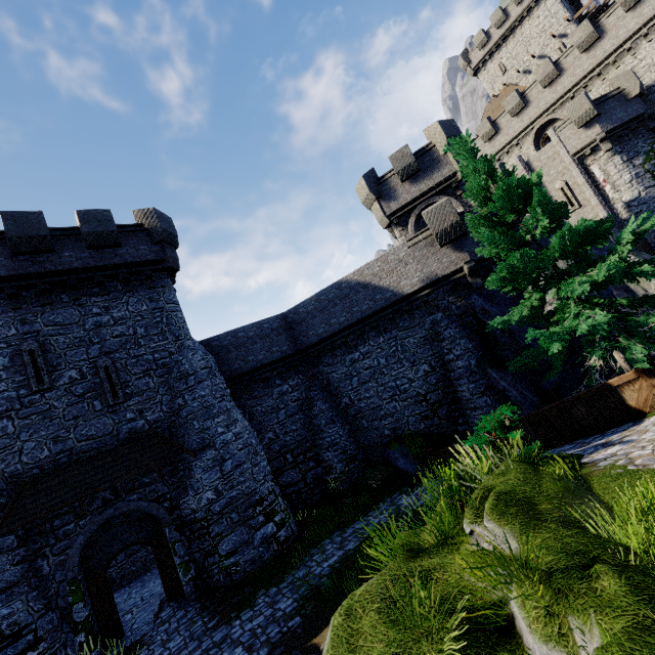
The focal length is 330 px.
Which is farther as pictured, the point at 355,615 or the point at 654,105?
the point at 654,105

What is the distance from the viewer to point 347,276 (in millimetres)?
18281

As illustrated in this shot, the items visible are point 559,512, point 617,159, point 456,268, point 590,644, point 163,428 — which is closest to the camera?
point 590,644

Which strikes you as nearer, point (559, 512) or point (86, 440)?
point (559, 512)

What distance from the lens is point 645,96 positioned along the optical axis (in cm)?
2497

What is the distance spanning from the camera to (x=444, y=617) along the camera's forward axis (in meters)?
3.51

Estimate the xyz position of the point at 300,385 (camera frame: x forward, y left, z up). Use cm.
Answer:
(1956, 162, -345)

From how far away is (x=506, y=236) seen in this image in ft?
39.3

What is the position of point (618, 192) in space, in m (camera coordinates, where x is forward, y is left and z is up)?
(24.47, -21.75, 10.06)

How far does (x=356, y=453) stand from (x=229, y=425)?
7.15 metres

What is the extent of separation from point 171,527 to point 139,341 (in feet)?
26.0

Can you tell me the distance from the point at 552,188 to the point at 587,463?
29.5m

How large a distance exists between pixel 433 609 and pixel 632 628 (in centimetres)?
167

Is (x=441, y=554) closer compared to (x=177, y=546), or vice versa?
(x=441, y=554)

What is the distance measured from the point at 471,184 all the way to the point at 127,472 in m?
16.7

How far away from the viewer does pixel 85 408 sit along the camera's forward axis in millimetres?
13102

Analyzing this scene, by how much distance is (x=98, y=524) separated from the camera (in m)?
12.0

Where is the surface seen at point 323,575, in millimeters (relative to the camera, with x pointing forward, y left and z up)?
(10281, 112, -7791)

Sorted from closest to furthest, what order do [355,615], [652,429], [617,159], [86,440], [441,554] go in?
1. [355,615]
2. [441,554]
3. [652,429]
4. [86,440]
5. [617,159]

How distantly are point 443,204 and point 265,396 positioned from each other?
13761 mm

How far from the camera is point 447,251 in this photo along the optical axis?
52.8ft

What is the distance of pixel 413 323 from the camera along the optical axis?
1730 cm

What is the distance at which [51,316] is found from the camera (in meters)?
13.7
